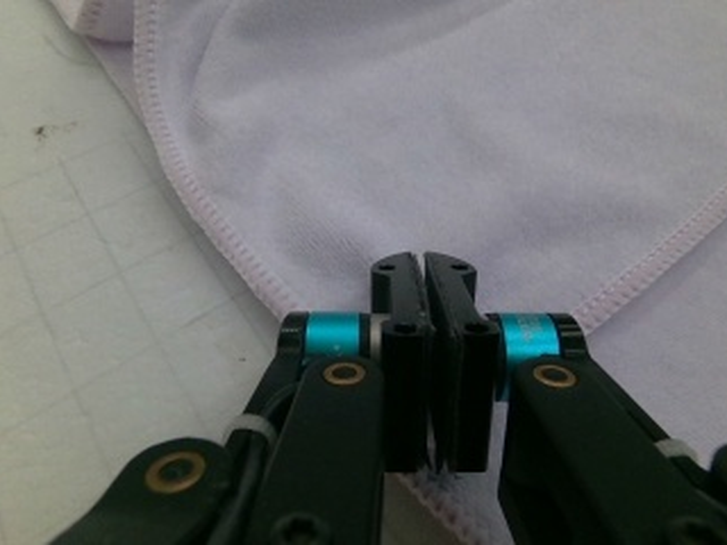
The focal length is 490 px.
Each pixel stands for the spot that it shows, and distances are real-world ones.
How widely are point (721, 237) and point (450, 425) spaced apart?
0.107 m

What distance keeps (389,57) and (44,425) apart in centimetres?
14.4

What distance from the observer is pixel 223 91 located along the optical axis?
0.483 ft

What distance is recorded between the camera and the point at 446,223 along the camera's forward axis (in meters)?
0.122

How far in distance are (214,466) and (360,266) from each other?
2.35 inches

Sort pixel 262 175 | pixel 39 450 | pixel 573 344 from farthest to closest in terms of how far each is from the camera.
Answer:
1. pixel 262 175
2. pixel 39 450
3. pixel 573 344

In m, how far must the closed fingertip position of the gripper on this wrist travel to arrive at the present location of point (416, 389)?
0.038

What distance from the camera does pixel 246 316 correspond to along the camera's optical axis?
0.385ft

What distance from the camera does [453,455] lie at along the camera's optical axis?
0.079m

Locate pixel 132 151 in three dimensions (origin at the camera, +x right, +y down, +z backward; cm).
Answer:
(-7.0, -3.7, -15.0)

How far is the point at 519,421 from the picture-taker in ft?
0.229

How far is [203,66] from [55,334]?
0.290 ft

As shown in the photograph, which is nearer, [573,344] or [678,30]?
[573,344]

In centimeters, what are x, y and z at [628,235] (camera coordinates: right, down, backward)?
(6.5, -0.9, -12.0)

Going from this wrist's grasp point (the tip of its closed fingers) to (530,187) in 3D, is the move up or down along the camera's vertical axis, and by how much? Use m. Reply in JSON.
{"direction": "up", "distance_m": 0.030}

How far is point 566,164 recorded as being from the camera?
0.138 m

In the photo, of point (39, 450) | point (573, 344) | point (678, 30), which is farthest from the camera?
point (678, 30)

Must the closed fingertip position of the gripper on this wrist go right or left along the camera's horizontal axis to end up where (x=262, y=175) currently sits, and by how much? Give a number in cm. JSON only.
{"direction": "left", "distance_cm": 3.7}

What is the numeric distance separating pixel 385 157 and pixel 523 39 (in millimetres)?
81

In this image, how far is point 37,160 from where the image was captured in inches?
5.86

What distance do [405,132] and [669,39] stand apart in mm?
115

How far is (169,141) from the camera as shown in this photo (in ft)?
0.438

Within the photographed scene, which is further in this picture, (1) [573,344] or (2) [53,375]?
(2) [53,375]

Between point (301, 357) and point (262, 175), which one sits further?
point (262, 175)

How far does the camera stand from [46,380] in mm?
111

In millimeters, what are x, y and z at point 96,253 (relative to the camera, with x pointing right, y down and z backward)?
(-70, -5, -130)

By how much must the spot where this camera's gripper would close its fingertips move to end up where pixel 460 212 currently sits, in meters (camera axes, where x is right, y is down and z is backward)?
(0.013, -0.023, -0.011)
